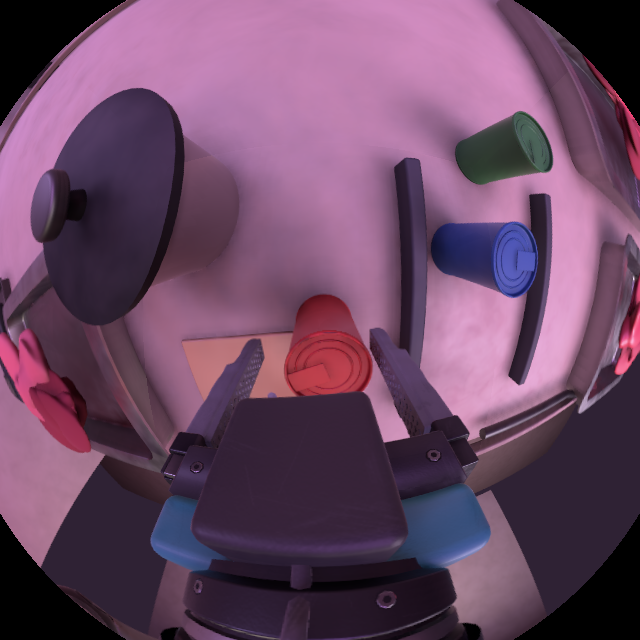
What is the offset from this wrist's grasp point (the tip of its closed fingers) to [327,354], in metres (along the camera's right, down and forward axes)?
(0.008, 0.002, -0.037)

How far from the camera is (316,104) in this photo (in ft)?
0.466

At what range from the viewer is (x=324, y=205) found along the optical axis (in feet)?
0.588

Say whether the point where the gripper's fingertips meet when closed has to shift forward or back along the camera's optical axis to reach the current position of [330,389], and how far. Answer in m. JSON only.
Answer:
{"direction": "back", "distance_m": 0.028}

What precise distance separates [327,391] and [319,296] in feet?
0.298

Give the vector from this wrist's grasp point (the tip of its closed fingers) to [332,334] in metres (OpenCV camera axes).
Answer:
(0.010, -0.010, -0.045)

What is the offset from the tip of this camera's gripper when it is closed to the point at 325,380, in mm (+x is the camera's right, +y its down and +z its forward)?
(7, 19, -33)

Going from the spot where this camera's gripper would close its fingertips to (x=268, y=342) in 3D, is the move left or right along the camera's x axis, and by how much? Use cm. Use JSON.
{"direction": "left", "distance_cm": 4.7}

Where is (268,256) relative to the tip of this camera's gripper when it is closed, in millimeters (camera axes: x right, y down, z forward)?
(-43, -75, 26)

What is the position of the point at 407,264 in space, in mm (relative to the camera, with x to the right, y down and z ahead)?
(75, -48, 179)

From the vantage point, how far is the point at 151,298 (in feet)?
0.665

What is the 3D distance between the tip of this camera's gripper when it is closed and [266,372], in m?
0.088

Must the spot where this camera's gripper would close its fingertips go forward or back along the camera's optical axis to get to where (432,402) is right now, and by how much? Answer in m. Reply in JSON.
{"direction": "back", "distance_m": 0.087}

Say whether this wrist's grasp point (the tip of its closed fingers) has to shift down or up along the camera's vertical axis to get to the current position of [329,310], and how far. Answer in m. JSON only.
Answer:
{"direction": "up", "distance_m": 0.025}

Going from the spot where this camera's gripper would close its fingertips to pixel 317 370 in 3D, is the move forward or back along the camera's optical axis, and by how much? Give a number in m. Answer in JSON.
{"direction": "back", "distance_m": 0.035}

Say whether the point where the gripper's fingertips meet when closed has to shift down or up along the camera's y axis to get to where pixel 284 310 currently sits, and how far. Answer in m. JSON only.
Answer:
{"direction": "up", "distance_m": 0.027}

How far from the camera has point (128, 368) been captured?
7.99 inches

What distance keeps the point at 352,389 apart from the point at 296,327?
58mm

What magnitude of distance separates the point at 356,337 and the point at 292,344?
39 mm

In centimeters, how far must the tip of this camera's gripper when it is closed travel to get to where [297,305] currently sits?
5.6
